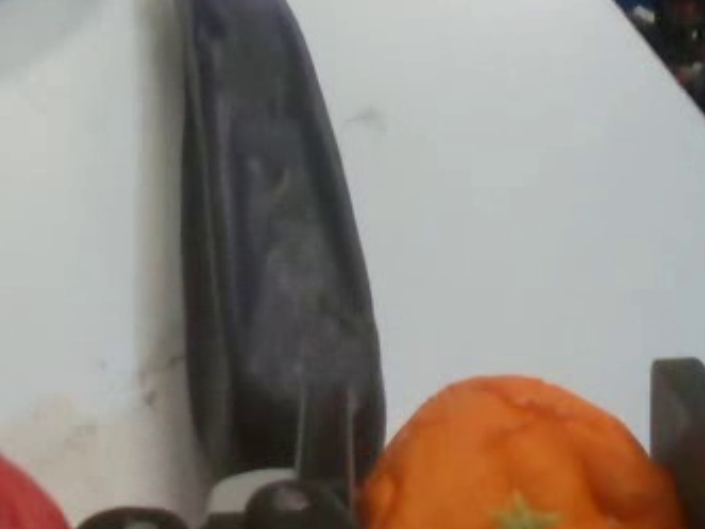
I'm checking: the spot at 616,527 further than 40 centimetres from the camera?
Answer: Nope.
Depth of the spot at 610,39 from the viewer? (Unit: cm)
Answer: 42.1 centimetres.
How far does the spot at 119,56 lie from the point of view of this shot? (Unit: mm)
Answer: 360 millimetres.
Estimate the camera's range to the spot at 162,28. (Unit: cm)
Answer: 37.2 centimetres.
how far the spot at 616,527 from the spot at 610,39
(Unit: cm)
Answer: 27.8 centimetres.
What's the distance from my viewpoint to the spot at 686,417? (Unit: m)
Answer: 0.170 metres.
